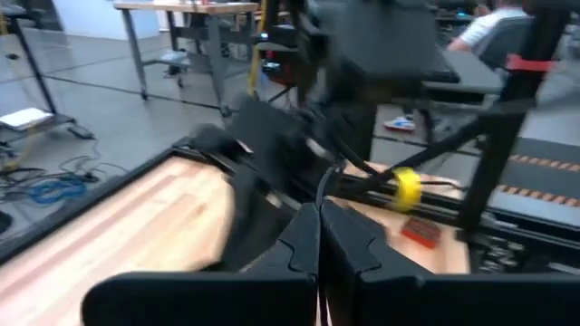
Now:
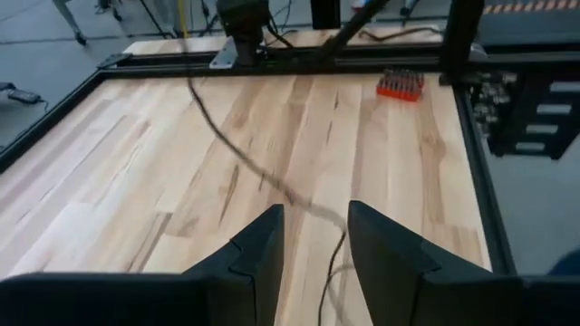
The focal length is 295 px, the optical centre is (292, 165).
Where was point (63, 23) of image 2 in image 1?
[134, 80]
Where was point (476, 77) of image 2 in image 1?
[486, 239]
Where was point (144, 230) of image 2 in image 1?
hidden
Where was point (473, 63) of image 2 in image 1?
[484, 227]
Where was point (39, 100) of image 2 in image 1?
[91, 137]
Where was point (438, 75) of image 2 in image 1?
[454, 229]
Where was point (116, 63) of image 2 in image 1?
[188, 145]
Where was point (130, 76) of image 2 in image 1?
[196, 159]
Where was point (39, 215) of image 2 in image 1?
[99, 269]
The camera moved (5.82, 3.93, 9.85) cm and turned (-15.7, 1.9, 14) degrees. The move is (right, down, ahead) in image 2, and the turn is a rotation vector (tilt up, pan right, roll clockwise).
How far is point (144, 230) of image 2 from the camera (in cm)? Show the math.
Match in image 1: hidden, so can't triangulate
Estimated depth ≈ 37.1 cm
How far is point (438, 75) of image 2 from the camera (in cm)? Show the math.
Match in image 1: (454, 229)
Lens distortion: small
With the camera's turn undone = (454, 229) rotated by (15.7, -1.9, -14) degrees = (442, 109)
Disparity in y = 109 − 75 = 34 px
Pixels from centre = 109 − 165 = -56 px
Depth = (focal length × move down − pixels from centre × move ahead) / disparity = (295 × 3.93 − (-56) × 9.85) / 34 = (1159.35 − (-551.6)) / 34 = 1710.95 / 34 = 50.3 cm
